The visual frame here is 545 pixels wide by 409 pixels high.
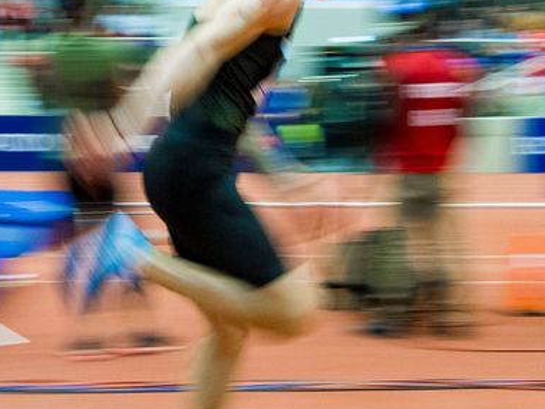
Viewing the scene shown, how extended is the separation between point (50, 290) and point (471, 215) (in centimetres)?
441

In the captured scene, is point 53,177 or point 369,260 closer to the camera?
point 369,260

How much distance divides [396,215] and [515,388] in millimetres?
1577

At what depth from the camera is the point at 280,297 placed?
3271mm

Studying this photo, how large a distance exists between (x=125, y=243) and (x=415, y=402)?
76.9 inches

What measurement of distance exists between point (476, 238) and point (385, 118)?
3060mm

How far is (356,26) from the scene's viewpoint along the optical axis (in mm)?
15845

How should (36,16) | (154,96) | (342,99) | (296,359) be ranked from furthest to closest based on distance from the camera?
(36,16) > (342,99) > (296,359) > (154,96)

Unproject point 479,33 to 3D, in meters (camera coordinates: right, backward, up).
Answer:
(2.78, -15.01, 2.29)

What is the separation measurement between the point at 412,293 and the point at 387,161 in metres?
0.76

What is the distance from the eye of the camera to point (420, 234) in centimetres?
644

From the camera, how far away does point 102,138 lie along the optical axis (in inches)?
126

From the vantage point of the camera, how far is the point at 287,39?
3.31 meters

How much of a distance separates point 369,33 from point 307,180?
11.8 m

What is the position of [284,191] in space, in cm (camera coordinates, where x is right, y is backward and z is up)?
(4, -400, 5)

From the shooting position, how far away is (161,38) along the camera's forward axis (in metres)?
14.3

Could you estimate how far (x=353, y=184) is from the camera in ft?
33.6

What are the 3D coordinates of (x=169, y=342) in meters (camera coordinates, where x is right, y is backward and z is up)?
(-0.56, -6.03, -0.74)

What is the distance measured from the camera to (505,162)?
40.9 feet

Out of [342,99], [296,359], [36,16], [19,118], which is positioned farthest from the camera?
[36,16]

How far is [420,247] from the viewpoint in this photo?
21.1 feet

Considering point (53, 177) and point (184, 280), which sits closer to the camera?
point (184, 280)
